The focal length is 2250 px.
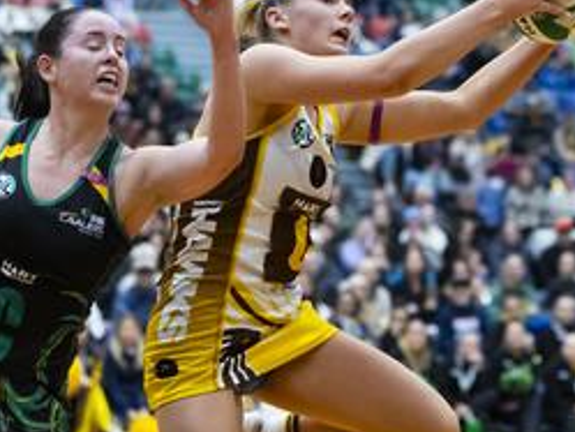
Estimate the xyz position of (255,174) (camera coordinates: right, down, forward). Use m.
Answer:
(-0.09, -0.12, 6.29)

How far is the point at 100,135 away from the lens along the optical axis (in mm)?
5919

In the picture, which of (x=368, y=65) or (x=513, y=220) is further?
(x=513, y=220)

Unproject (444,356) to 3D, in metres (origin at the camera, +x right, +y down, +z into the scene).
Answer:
(1.23, 1.10, 17.64)

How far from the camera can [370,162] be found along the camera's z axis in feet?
73.4

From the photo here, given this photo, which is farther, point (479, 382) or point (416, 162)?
point (416, 162)

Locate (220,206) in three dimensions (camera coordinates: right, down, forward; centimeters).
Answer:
(-19, -3, 631)

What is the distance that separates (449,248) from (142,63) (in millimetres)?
4602

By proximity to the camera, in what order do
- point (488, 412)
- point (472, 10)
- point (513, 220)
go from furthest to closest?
point (513, 220) → point (488, 412) → point (472, 10)

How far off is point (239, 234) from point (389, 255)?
43.4 ft

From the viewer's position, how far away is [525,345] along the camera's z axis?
17195 millimetres

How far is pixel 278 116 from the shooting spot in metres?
6.24

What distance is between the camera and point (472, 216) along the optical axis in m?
21.0

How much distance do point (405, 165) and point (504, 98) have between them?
1562 cm

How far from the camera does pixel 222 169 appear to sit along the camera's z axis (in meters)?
5.65

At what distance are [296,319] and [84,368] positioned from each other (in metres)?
10.1

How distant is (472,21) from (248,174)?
1.04 metres

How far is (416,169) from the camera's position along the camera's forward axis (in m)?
22.0

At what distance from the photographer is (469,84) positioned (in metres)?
6.59

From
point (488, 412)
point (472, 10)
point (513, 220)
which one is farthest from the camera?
point (513, 220)

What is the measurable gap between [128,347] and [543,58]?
1052 cm

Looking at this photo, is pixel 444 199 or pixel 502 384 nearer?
pixel 502 384

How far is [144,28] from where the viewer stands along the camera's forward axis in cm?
2465
